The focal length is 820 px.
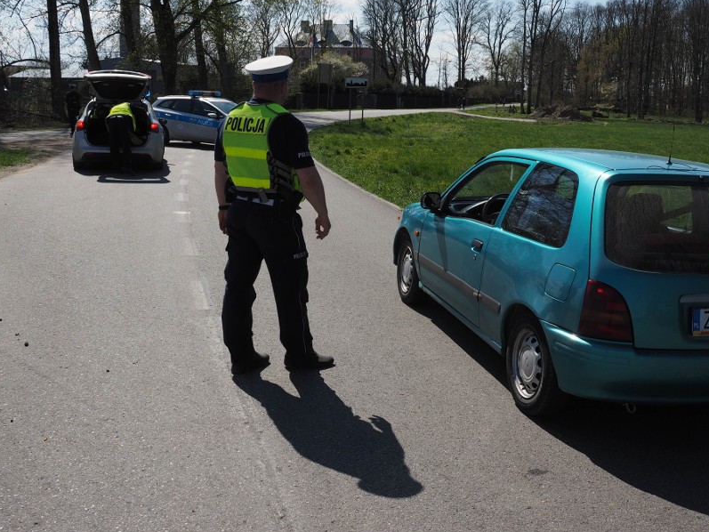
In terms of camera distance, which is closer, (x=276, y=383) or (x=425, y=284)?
(x=276, y=383)

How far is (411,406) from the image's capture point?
477cm

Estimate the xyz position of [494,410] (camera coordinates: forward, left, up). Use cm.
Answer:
(477, -81, -84)

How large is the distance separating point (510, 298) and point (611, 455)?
1.08 metres

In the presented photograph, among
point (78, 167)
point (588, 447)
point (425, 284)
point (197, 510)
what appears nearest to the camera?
point (197, 510)

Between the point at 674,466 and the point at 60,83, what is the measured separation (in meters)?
38.3

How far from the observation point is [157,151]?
677 inches

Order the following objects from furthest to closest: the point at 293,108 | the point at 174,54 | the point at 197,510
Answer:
1. the point at 293,108
2. the point at 174,54
3. the point at 197,510

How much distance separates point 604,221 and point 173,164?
54.2 ft

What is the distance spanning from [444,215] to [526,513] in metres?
3.08

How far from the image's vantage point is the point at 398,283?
24.1ft

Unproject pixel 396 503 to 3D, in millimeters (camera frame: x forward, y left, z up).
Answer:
(3602, -184, -1044)

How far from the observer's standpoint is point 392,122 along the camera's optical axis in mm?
45458

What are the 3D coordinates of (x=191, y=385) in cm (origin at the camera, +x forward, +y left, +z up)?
(499, 100, -73)

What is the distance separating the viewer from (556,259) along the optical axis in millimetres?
4444

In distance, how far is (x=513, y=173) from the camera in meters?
5.97

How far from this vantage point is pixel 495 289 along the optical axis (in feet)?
16.7

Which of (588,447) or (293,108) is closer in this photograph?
(588,447)

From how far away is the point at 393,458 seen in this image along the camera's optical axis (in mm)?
4045

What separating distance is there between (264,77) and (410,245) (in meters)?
2.54

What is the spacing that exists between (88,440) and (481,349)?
2.93 metres

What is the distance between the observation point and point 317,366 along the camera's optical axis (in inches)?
210

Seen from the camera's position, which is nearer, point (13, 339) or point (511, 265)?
point (511, 265)
